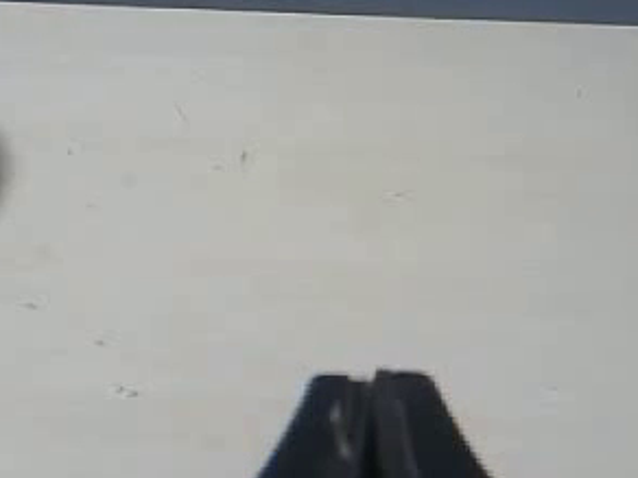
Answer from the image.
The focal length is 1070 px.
Quick sanity check: pixel (256, 441) more than 20 centimeters out from the camera? Answer yes or no. yes
Quick sanity check: pixel (435, 278) more than 110 centimeters out from the camera? Answer yes or no. no
Quick sanity check: pixel (14, 38) more than 35 centimeters out from the camera? Answer yes or no. yes
Quick sanity check: pixel (451, 302) more than 71 centimeters out from the camera? Answer yes or no. no
Quick sanity check: pixel (558, 239) more than 20 centimeters out from the camera? Answer yes or no. yes
Quick sanity check: pixel (125, 441) more than 17 centimeters out from the camera? Answer yes or no. yes
From the camera, how far is pixel (468, 123) (cm)? Reply in plain English. Looks like 57.9 centimeters.
Work out how far pixel (468, 123) is from pixel (125, 441). (in cm) Reply in plain English. The distance is about 27.1 centimeters.
